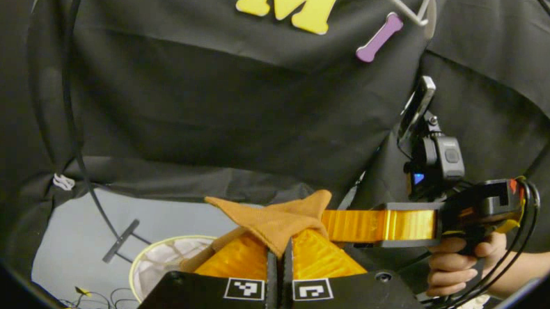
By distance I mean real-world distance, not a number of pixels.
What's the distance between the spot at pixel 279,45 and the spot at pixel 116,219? Just about 109.9cm.
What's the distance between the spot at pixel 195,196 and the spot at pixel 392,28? Just about 119.0cm.
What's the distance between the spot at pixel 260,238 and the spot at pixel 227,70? Just about 63.3cm.
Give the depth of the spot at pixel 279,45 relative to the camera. I'd estimate 60.3cm.
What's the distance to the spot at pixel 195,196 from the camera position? Looks like 102.6cm.
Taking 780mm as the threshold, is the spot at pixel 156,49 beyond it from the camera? no
